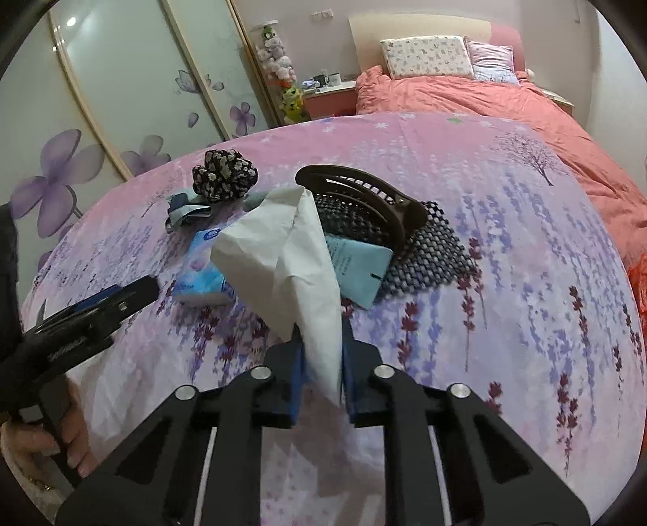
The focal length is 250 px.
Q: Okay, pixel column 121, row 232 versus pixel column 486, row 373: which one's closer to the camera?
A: Pixel column 486, row 373.
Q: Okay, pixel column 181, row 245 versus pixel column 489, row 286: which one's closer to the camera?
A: Pixel column 489, row 286.
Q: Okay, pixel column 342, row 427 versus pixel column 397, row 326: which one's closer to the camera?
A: Pixel column 342, row 427.
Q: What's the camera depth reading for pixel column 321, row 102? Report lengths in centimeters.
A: 160.2 cm.
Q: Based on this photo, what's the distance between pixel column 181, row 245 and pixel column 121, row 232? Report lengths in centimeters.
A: 23.0 cm.
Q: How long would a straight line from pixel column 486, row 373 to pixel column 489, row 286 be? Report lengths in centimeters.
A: 5.7 cm.
